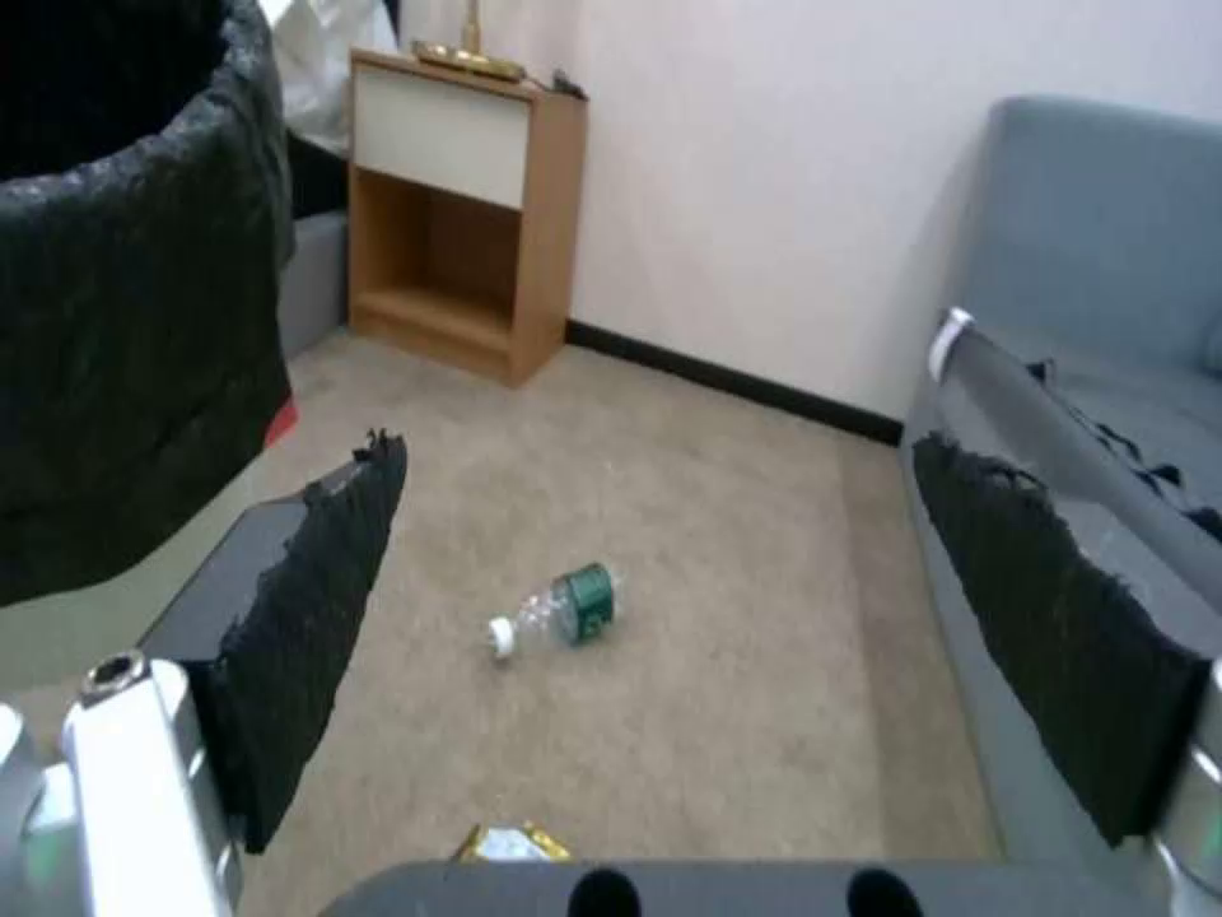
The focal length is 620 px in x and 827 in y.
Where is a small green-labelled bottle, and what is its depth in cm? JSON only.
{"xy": [583, 600], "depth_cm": 72.5}
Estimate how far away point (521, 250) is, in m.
1.230
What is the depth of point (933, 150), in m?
1.278
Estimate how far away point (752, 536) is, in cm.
101.9
